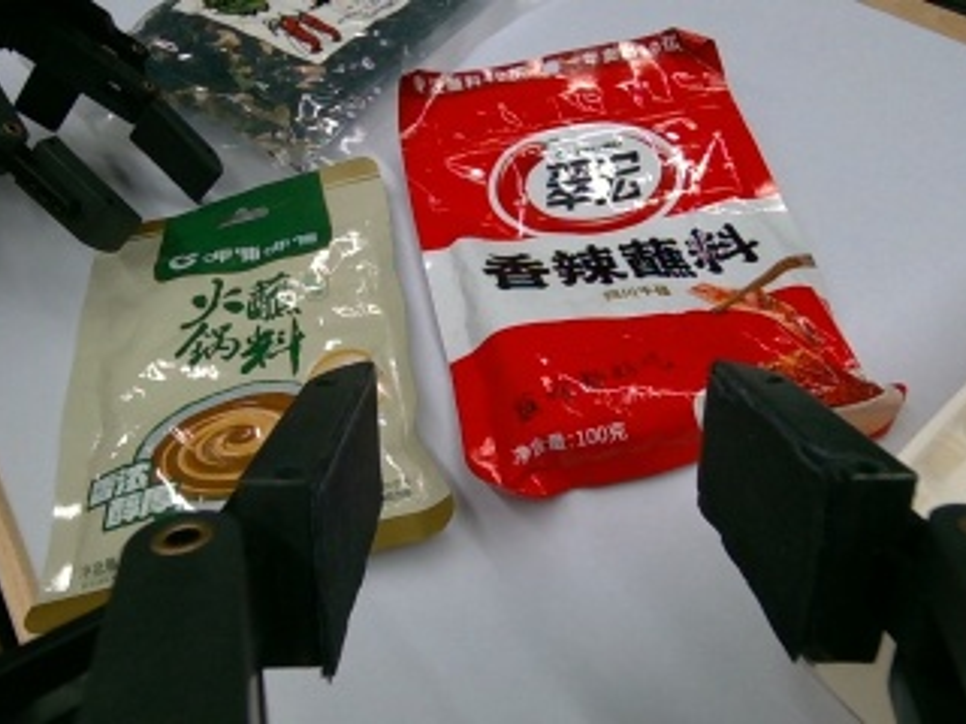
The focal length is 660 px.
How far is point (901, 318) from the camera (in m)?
0.251
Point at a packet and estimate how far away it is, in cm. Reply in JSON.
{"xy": [620, 263], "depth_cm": 26.1}
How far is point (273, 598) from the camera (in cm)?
7.1
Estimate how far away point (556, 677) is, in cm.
18.0
